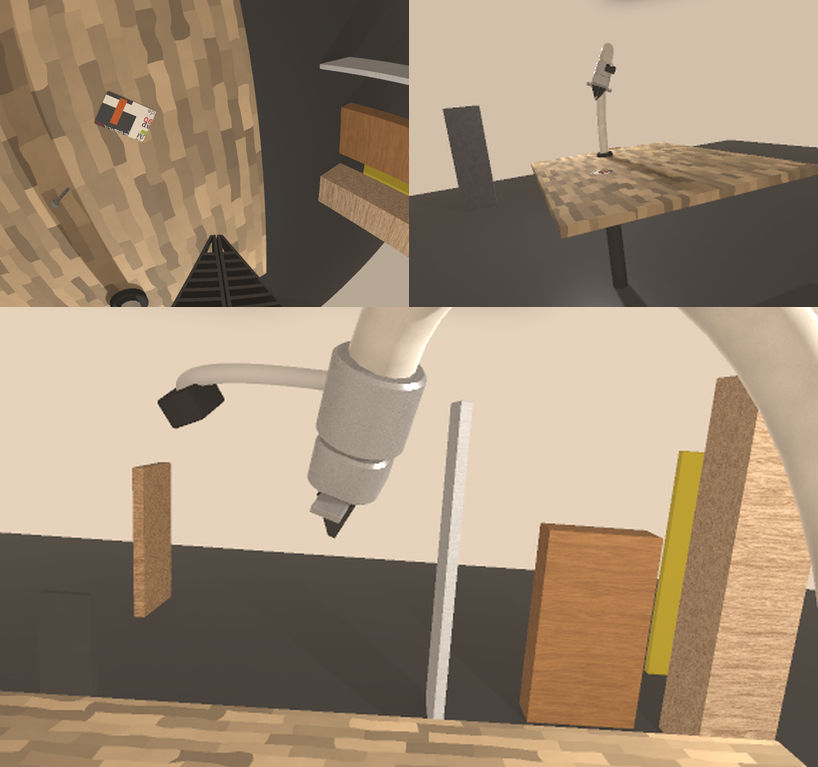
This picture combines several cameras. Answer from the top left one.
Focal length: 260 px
### What distance is there between the bolt at (56, 202) and the card at (125, 117)?
~0.6 feet

### Quick one: depth of the bolt at (56, 202)?
~1.2 feet

### Which is closest to the camera between point (277, 210) and the card at (125, 117)?
The card at (125, 117)

### Seen from the camera, which is farther off, point (344, 212) or point (389, 217)?
Point (344, 212)

### Point (267, 64) — depth?
~4.8 feet

### Say the depth of point (350, 31).
~5.7 feet

### Please give distance of point (389, 217) from point (344, 212).
~1.5 feet

